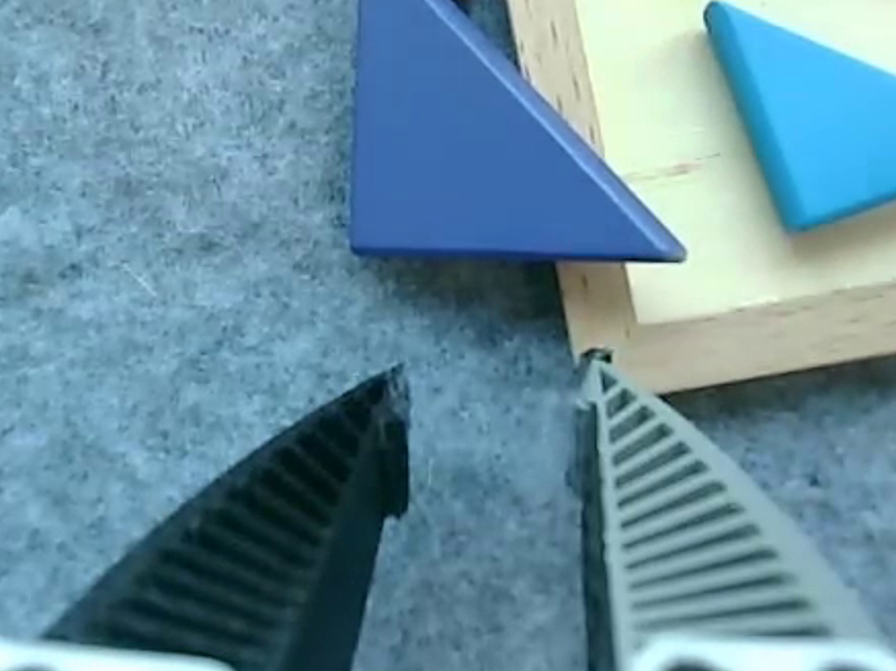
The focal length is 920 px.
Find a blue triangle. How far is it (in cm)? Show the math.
Position in the image: (853, 138)
Endpoints: (811, 226), (879, 68)
Size in the image = sqrt((879 - 811)^2 + (226 - 68)^2) = 172 px
Actual size: about 2.3 cm
Distance = focal length * actual size / size in the image = 920 * 2.3 / 172 = 12.3 cm
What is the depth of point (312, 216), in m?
0.140
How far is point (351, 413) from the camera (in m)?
0.115
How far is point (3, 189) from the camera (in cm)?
14.5
